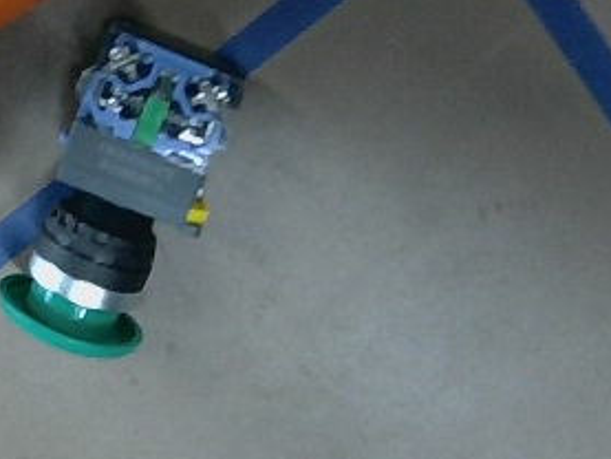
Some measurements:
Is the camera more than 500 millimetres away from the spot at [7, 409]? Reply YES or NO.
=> NO
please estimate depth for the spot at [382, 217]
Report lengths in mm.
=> about 267 millimetres
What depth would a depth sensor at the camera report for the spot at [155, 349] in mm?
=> about 274 millimetres
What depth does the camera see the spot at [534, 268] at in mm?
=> about 276 millimetres
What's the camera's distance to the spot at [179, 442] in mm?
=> about 283 millimetres
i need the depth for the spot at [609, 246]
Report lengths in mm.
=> about 276 millimetres
